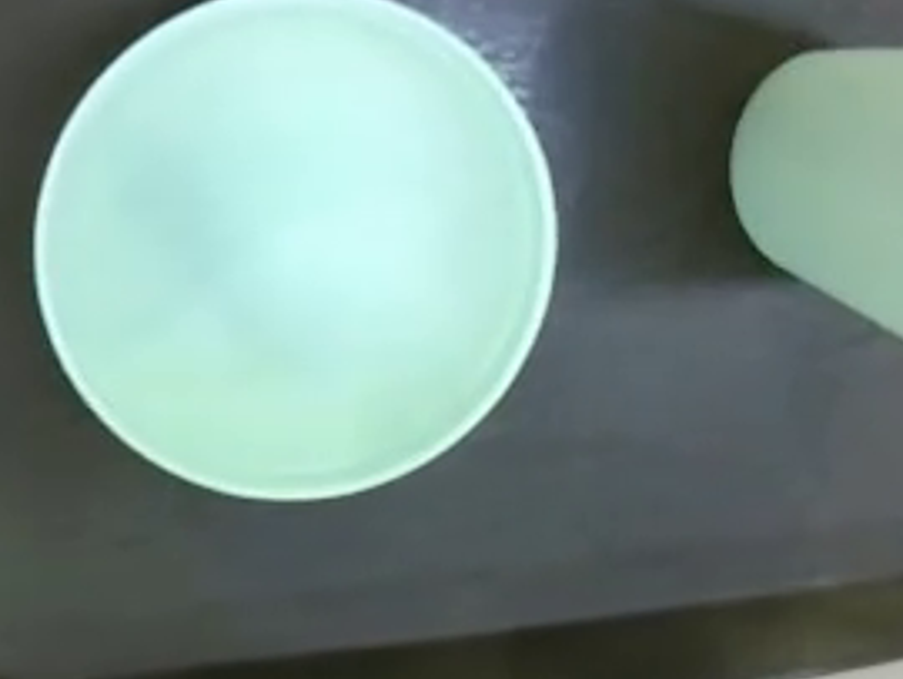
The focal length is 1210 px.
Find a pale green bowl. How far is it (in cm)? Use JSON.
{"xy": [295, 199], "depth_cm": 30.3}
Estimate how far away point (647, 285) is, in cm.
35.3
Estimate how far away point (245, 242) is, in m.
0.30
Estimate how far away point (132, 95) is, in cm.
28.6
